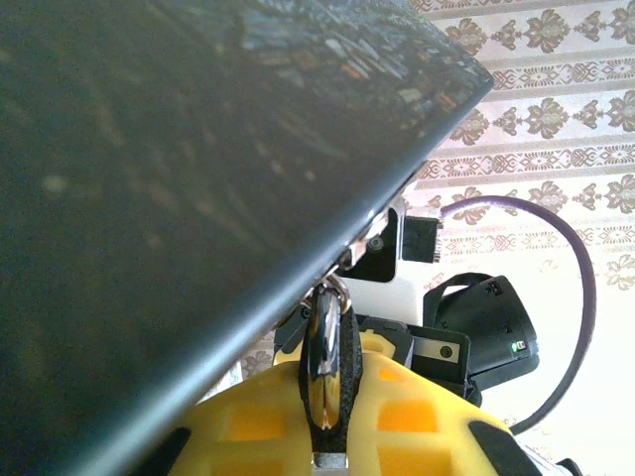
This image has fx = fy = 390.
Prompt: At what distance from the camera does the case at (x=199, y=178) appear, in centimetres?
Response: 5.7 cm.

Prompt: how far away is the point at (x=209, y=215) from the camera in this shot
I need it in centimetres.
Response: 5.5 cm.

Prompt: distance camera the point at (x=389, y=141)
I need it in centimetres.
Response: 7.8 cm.

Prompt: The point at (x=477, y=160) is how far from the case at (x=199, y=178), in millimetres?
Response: 698 mm.

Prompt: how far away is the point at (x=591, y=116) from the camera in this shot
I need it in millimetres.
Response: 657 mm.

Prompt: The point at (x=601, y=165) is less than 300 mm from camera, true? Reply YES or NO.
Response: NO.

